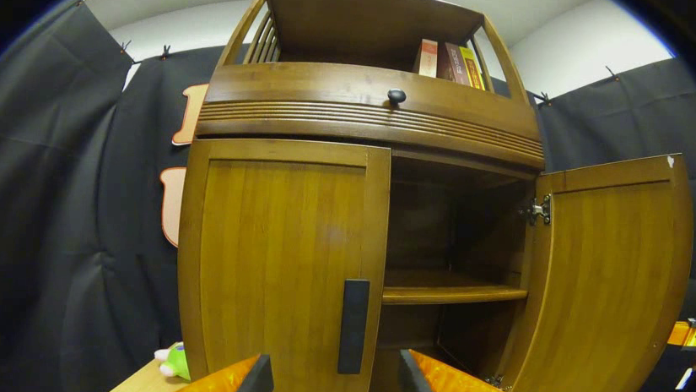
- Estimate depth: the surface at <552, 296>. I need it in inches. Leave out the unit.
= 11.5
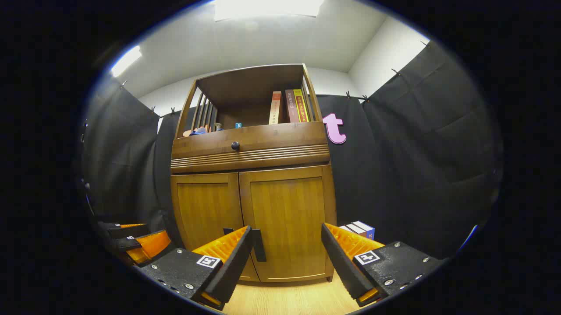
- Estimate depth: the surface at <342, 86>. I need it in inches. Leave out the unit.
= 70.0
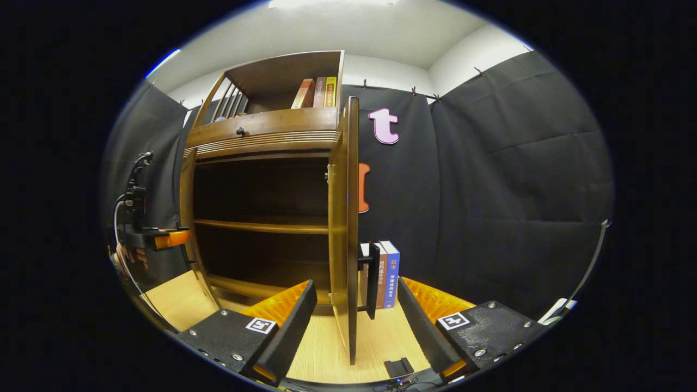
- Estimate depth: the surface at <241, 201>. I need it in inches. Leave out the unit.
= 30.1
